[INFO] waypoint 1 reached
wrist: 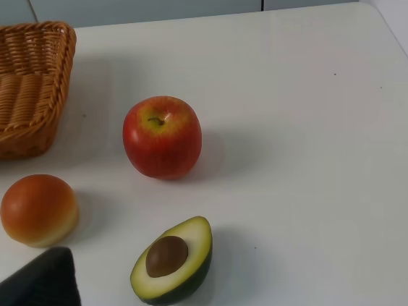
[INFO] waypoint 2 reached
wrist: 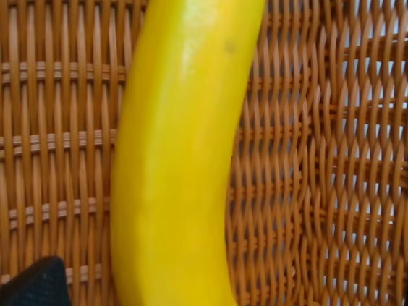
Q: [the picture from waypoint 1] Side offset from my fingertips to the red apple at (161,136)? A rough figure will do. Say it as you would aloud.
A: left seven centimetres
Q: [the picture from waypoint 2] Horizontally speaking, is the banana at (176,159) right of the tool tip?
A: no
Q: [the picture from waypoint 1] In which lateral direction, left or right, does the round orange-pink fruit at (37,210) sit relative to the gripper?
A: left
